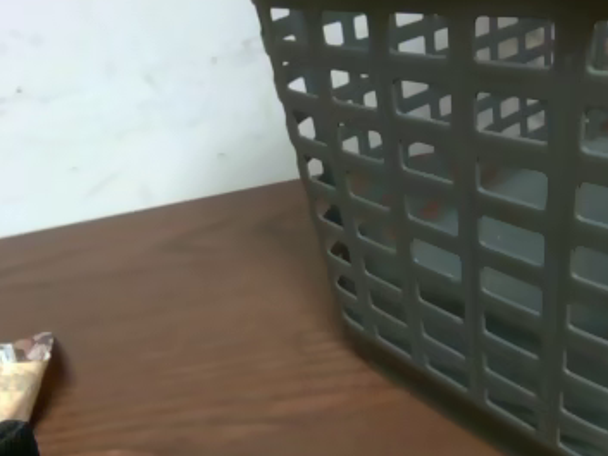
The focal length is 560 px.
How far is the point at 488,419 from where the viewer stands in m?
0.28

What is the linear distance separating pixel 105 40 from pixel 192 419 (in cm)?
38.1

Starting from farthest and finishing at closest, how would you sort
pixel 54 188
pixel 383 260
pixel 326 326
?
pixel 54 188 → pixel 326 326 → pixel 383 260

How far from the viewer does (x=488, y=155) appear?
185 mm

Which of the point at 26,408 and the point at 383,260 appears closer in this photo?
the point at 383,260

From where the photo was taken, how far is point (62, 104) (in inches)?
21.95

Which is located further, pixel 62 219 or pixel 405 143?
pixel 62 219

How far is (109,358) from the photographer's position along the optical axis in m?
0.39

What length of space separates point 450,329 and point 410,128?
0.11 metres

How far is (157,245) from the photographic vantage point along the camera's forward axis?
538 mm

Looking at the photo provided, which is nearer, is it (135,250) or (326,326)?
(326,326)

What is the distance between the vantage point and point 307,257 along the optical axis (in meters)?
0.48

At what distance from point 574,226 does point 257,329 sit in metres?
0.26

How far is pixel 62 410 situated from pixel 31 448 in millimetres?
293

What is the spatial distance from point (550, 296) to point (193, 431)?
216mm

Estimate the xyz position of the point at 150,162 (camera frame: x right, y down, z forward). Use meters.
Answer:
(-0.163, -0.069, 0.598)

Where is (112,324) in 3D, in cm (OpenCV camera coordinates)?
(-14.8, 7.5, 42.8)

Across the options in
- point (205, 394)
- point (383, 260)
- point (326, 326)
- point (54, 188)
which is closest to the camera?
point (383, 260)

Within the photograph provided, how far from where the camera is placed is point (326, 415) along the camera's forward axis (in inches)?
12.49

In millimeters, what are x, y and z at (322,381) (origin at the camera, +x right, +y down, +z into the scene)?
(12, 95, 343)

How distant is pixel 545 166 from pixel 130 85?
47.7 centimetres

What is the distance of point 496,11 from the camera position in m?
0.15

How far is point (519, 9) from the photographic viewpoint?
15.0 centimetres
